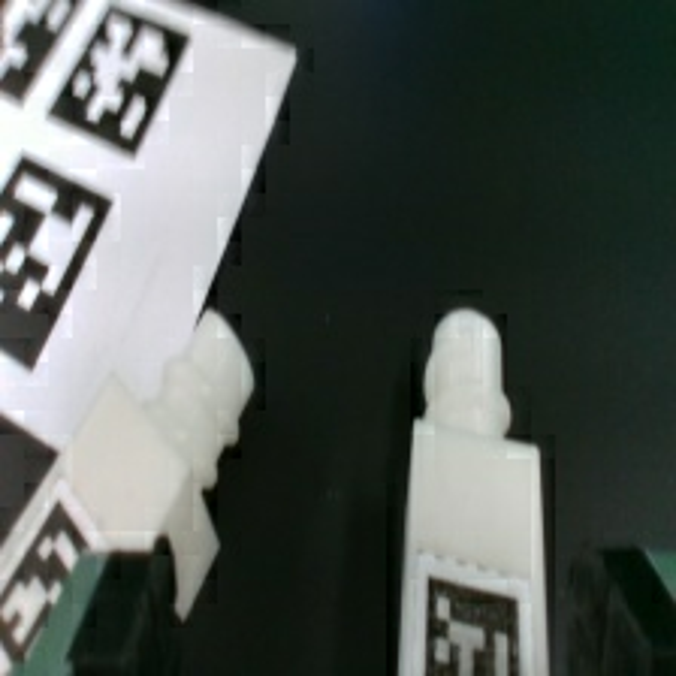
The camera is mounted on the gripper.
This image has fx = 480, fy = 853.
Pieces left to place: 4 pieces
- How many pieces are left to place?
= There are 4 pieces left to place.
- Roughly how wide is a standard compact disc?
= A standard compact disc is about 12 centimetres across.
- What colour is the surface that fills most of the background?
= Black or very dark
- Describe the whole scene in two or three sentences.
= Two pale, blocky pieces with rounded, ridged tips and square black-and-white markers lie on a dark surface. A white sheet printed with more of these markers fills the upper left. Parts of the gripper show at the bottom edges.
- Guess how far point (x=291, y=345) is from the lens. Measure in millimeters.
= 162
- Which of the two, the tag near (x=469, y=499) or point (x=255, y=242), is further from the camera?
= point (x=255, y=242)
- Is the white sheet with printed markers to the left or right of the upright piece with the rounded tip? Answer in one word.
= Left
